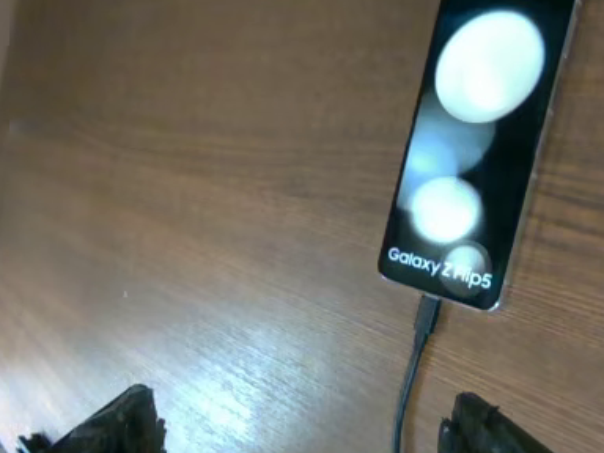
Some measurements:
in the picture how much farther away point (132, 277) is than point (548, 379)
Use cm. 23.9 centimeters
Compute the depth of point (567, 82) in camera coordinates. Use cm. 23.5 centimeters
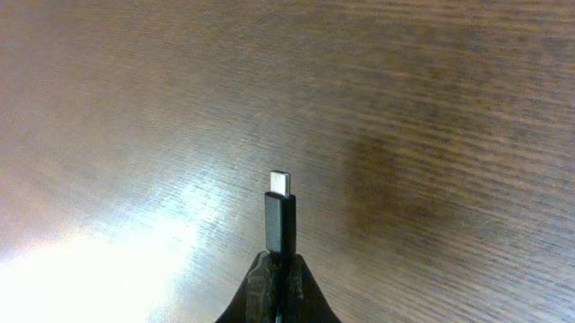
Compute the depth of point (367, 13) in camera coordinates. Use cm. 8.4 centimeters
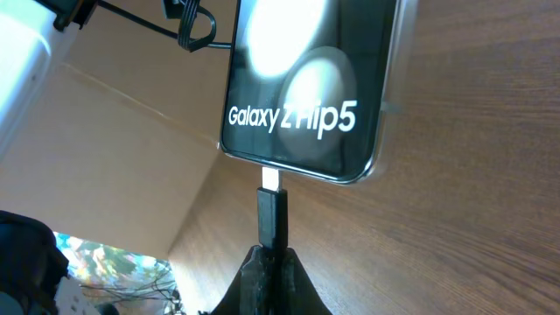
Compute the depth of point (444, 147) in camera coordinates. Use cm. 34.9 centimeters
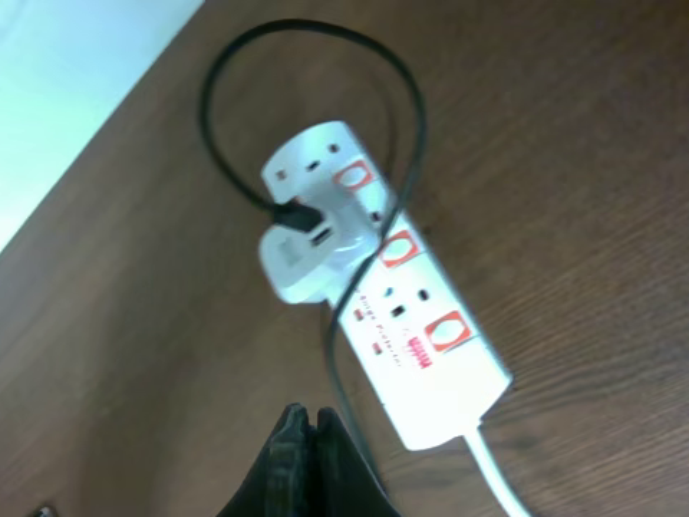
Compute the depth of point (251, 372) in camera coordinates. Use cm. 33.9 centimeters
